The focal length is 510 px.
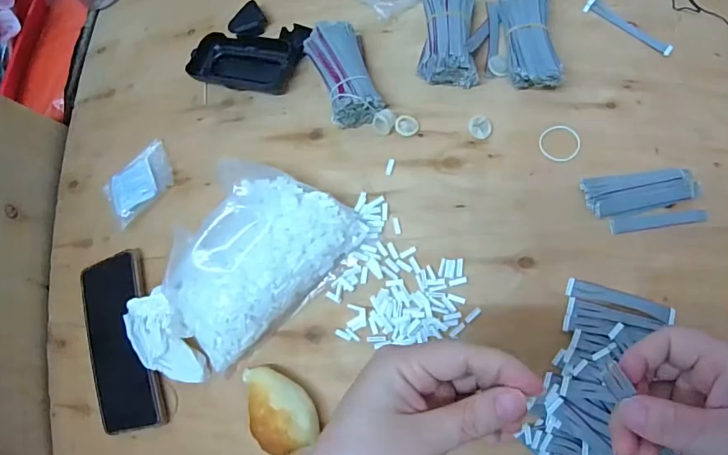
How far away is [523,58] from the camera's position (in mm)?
373

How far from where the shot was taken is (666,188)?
34.4cm

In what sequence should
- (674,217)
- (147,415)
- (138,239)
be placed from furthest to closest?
(138,239), (147,415), (674,217)

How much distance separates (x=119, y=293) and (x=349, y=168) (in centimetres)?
24.1

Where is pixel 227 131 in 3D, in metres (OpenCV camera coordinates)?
(-0.128, -0.091, 0.458)

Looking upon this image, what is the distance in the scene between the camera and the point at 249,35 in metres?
0.47

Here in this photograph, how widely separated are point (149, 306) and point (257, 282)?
110 millimetres

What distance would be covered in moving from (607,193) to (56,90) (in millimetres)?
614

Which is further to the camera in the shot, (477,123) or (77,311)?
(77,311)

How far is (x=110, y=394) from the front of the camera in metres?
0.41

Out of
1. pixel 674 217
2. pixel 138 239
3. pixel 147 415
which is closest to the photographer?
pixel 674 217

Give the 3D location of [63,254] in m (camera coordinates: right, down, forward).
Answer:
(-0.329, 0.021, 0.482)

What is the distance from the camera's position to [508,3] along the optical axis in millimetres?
392

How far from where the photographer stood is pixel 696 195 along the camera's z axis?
341 mm

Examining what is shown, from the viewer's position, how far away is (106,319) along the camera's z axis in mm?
428

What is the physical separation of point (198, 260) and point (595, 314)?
29.4 centimetres

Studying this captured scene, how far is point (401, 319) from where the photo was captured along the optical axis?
0.37 meters

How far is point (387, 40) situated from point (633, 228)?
0.881 ft

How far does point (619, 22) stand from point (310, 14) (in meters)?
0.29

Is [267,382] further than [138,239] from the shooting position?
No

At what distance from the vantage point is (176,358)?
1.308 ft

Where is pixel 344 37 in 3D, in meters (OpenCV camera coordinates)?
(-0.019, -0.163, 0.412)
